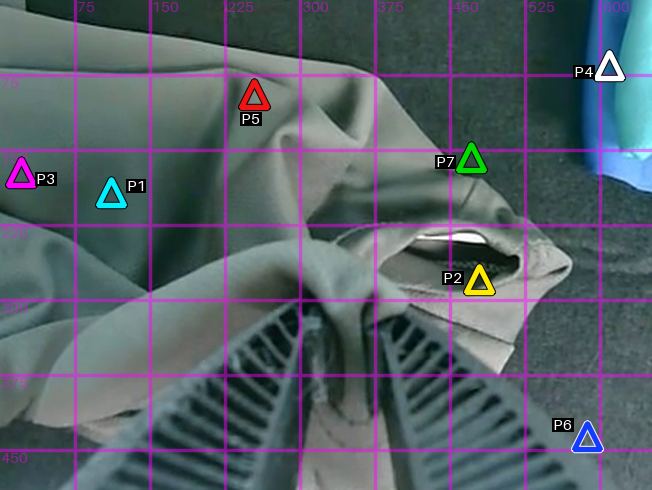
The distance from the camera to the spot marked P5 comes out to 219 mm.
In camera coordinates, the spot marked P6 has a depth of 238 mm.
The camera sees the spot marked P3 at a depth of 218 mm.
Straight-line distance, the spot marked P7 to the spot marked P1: 121 mm.
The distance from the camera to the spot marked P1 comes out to 221 mm.
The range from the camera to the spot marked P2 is 216 mm.
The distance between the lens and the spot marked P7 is 253 mm.
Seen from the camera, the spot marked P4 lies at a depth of 240 mm.
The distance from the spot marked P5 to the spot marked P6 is 157 mm.
